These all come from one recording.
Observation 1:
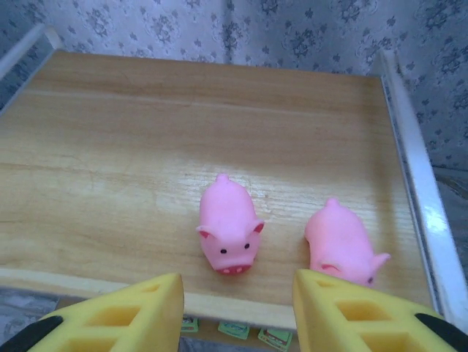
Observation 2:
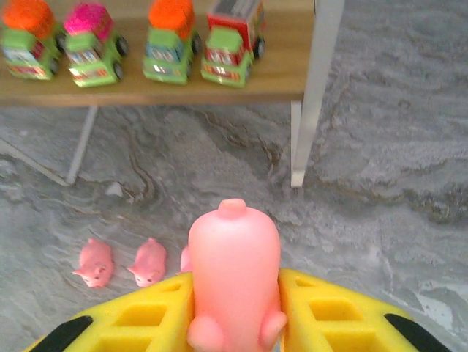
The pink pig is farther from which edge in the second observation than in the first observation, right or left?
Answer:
right
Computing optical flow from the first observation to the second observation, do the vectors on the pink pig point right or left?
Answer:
left
